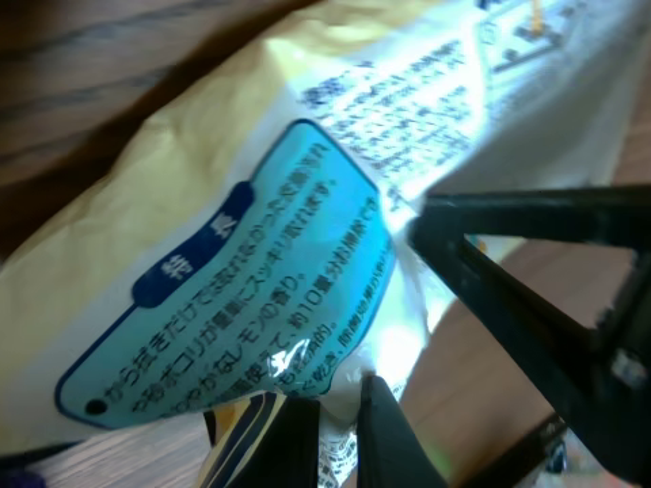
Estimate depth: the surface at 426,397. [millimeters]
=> 256
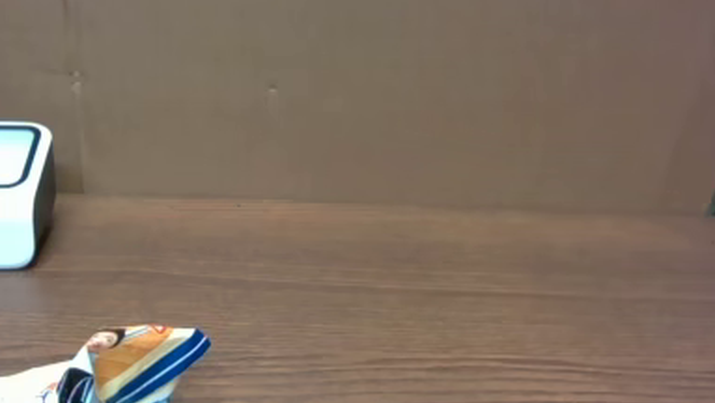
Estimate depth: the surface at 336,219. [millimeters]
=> 608
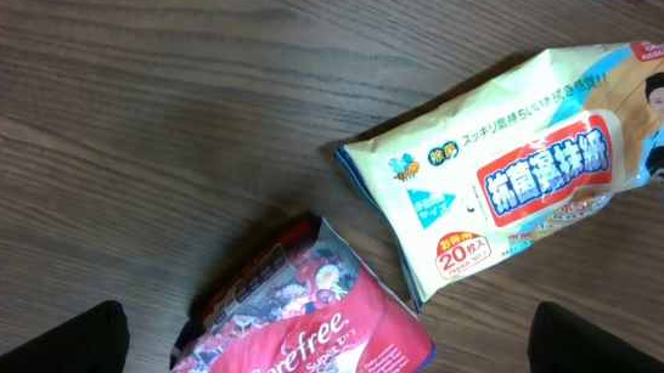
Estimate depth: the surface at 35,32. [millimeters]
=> 226
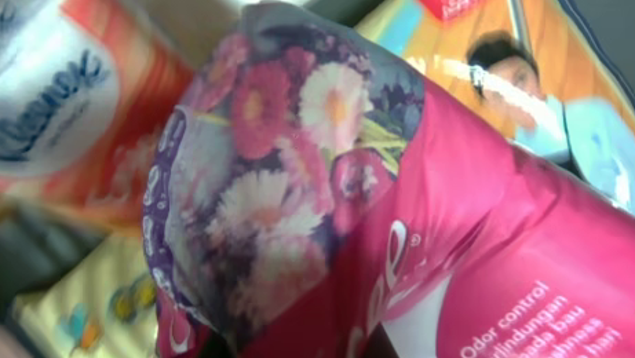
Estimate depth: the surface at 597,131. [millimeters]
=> 139
